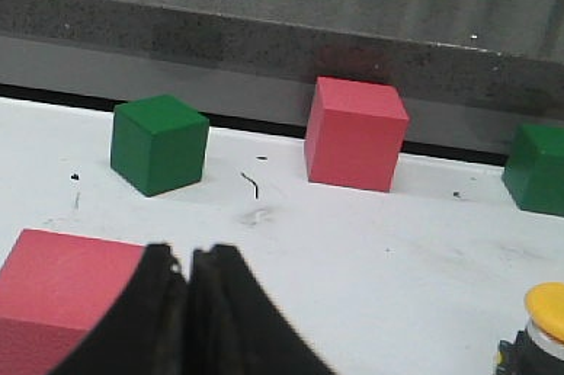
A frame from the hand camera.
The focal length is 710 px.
Jaw opening for the pink cube at (358, 122)? Say it as you would aloud.
seven centimetres
Estimate depth: the pink cube at (358, 122). Say it as you would aloud.
forty-nine centimetres
